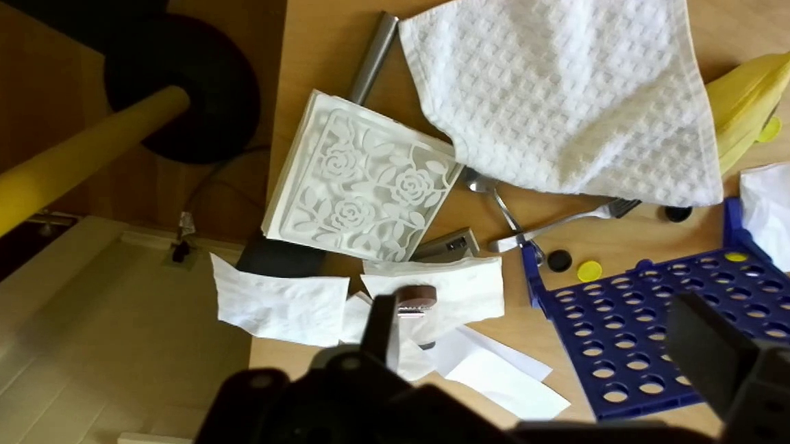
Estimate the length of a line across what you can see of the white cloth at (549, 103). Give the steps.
True span ≈ 30.5 cm
Edges: (420, 103), (709, 103)
Apparent span = 709 − 420 = 289 px
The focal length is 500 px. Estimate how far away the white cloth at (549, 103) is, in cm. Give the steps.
Depth = focal length × true span ÷ apparent span = 500 × 30.5 ÷ 289 = 52.8 cm
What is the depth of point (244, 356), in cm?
113.7
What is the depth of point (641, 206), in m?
0.643
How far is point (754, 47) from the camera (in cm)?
55.0
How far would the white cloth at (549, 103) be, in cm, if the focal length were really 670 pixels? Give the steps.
Depth = focal length × true span ÷ apparent span = 670 × 30.5 ÷ 289 = 70.7 cm
